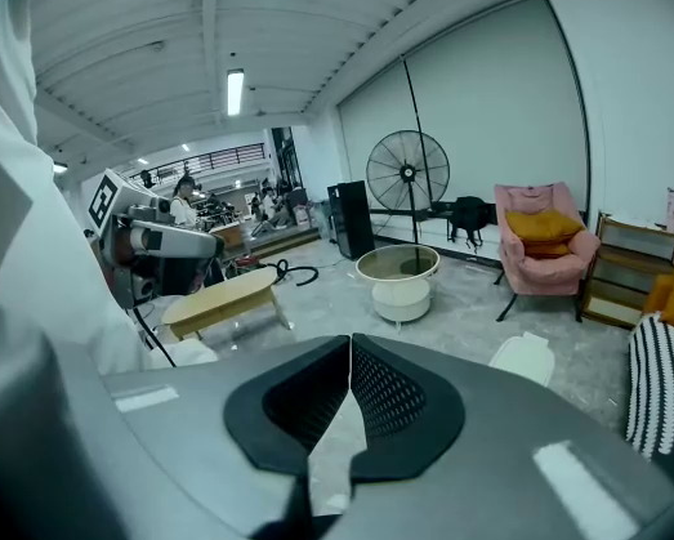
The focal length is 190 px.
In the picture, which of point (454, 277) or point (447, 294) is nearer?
point (447, 294)

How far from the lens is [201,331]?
5.994 ft

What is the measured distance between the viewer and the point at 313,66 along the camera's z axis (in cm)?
191.7

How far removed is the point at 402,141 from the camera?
4.702ft

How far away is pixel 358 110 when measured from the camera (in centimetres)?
256.2

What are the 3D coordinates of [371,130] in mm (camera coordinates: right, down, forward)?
(525, -2185, 2547)

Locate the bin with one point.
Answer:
[523,357]

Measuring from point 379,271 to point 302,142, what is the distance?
4389 mm

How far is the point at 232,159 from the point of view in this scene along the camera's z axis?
19.716ft

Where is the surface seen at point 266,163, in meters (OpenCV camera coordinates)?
(-2.774, -3.982, 6.506)

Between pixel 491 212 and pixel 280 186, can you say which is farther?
pixel 280 186

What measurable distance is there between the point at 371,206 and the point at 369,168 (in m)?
1.69

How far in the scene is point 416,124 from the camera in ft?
6.18

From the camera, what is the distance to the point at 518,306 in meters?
1.14

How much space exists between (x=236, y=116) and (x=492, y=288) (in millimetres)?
4704

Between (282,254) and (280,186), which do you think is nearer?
(282,254)

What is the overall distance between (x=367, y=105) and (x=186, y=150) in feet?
22.14

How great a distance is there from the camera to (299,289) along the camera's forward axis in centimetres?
227.7
